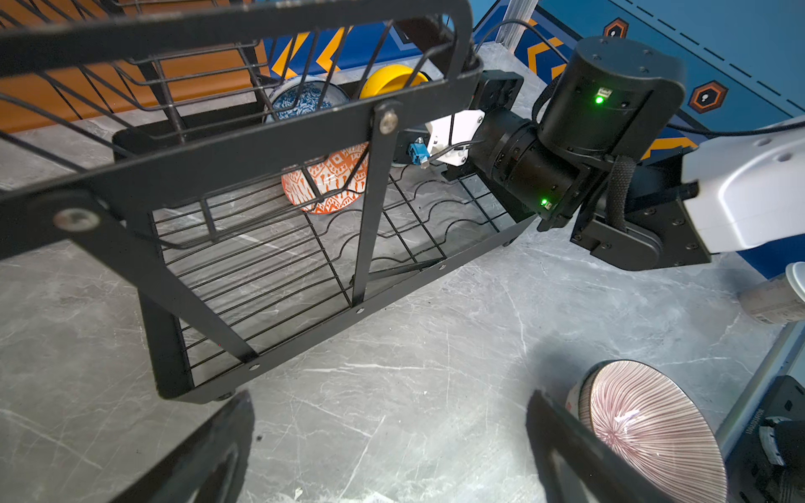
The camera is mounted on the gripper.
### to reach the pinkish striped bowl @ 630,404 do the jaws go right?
yep

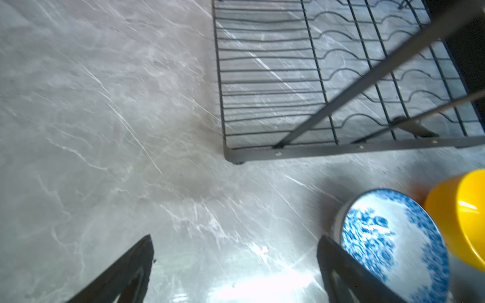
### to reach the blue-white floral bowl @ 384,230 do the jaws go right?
yep

